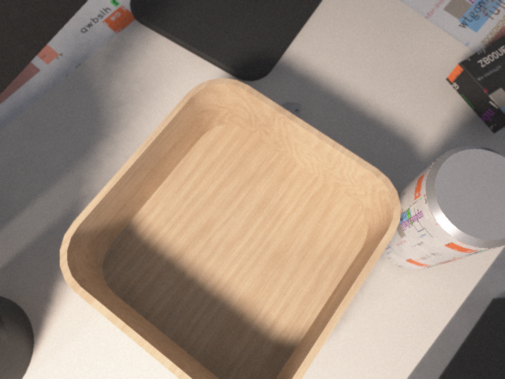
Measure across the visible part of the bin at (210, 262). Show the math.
True size ≈ 19.7 cm
Edge pixels: (151, 355), (303, 120)
Apparent size = √((303 − 151)² + (355 − 120)²) = 280 px
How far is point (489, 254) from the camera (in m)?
0.364
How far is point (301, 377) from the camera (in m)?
0.265
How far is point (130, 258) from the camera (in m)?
0.359
